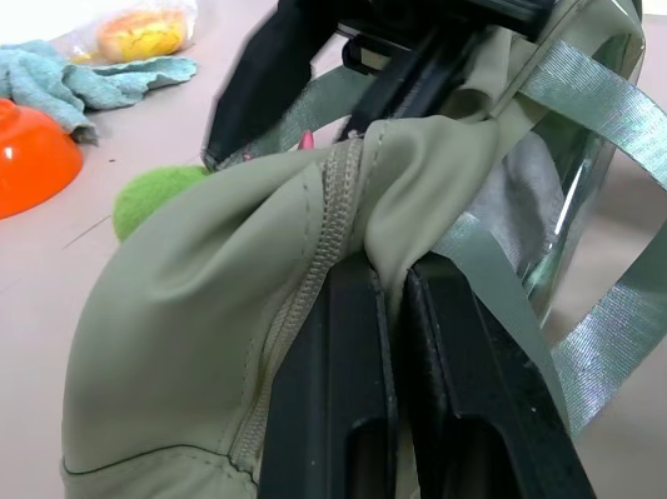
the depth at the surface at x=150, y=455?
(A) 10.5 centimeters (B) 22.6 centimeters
A
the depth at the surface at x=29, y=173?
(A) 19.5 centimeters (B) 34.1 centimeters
B
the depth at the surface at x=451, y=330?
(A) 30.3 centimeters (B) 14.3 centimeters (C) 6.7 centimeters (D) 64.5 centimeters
C
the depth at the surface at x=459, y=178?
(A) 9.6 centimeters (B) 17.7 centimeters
A
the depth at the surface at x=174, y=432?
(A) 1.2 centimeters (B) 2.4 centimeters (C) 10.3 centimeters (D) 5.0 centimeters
C
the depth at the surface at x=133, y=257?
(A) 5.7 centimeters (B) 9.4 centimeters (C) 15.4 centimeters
B
